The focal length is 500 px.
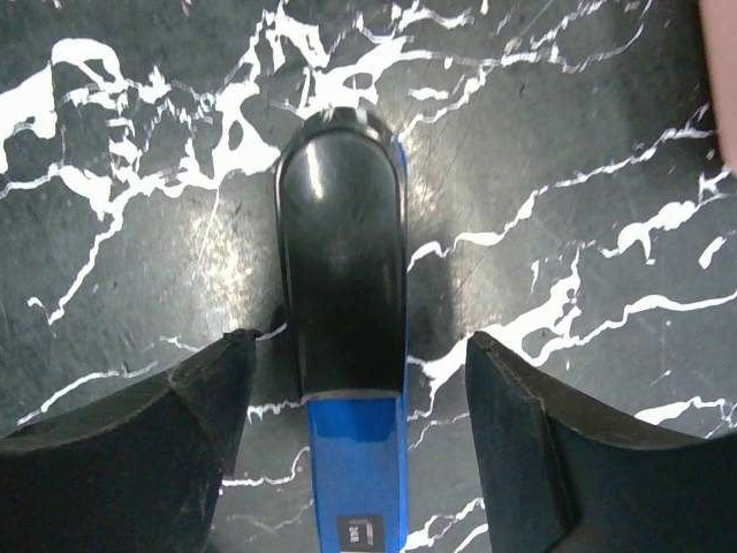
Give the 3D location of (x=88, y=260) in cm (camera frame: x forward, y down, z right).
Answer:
(16.7, -0.5, -9.2)

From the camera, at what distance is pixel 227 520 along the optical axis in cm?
18.3

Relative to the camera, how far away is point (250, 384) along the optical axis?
0.478 feet

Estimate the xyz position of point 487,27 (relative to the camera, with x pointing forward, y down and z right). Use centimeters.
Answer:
(15.7, -7.9, 3.8)

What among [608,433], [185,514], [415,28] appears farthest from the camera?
[415,28]

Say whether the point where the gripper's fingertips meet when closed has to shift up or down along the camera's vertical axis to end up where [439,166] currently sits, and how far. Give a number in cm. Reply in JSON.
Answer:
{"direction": "up", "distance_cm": 5.5}

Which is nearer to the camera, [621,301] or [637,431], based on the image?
[637,431]

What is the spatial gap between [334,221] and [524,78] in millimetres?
97

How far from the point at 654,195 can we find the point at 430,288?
0.08 metres

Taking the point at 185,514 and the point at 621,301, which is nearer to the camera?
the point at 185,514

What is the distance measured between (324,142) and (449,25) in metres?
0.09

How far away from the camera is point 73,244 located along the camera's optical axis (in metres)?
0.17

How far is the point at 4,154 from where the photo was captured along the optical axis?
6.32 inches

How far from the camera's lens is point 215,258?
0.549ft

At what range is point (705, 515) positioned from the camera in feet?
0.14

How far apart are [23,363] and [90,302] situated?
32 millimetres

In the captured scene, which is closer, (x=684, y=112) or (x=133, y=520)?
(x=133, y=520)

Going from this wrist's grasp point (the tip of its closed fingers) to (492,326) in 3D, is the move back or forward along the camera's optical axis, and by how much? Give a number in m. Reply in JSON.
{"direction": "forward", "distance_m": 0.024}

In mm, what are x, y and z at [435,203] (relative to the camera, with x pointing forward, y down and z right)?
(165, -24, 22)

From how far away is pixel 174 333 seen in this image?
6.74 inches

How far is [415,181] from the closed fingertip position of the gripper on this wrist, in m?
0.06

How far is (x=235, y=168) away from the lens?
6.41 inches

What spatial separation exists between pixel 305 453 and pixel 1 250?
122 millimetres

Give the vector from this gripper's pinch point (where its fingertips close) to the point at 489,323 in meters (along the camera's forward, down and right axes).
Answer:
(0.023, -0.003, 0.046)

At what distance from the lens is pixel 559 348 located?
0.17 m

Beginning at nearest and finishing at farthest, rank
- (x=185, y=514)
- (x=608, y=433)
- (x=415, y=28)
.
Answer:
(x=608, y=433), (x=185, y=514), (x=415, y=28)

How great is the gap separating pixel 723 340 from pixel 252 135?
18.0cm
